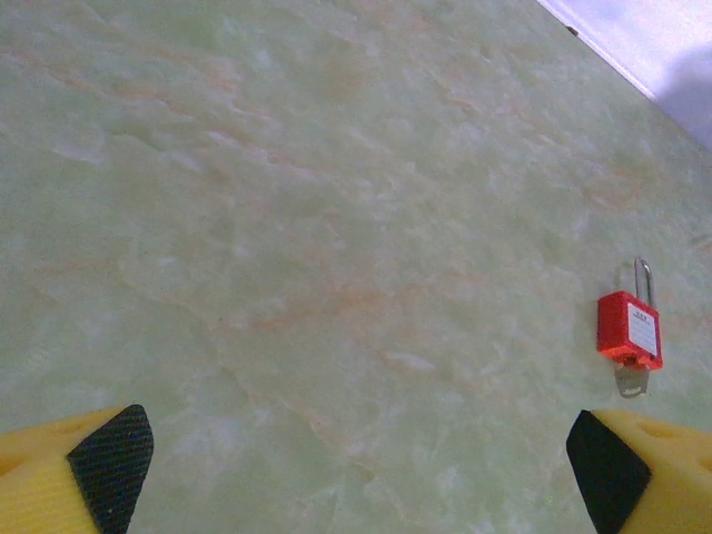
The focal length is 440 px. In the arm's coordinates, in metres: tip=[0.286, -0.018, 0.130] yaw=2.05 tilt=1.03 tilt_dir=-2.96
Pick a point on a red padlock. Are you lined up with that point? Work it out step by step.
Red padlock: pixel (629, 322)
Where the gripper would land if lowered vertically: (244, 437)
Gap right in the picture ≈ 0.248 m
Gap up in the picture ≈ 0.084 m
Picture right, in the arm's axes = (cos(yaw), sin(yaw)) = (cos(2.05), sin(2.05)) = (-0.461, 0.887)
Picture up, in the arm's axes = (-sin(yaw), cos(yaw)) = (-0.887, -0.461)
Move = gap right · picture right + gap up · picture up = 0.248 · (-0.461, 0.887) + 0.084 · (-0.887, -0.461) = (-0.189, 0.181) m
Goal = tip + move = (0.286, -0.018) + (-0.189, 0.181) = (0.097, 0.163) m
Distance to move = √((-0.189)² + 0.181²) = 0.262 m
Lined up (within 0.02 m)? 0.262 ≥ 0.02, so no
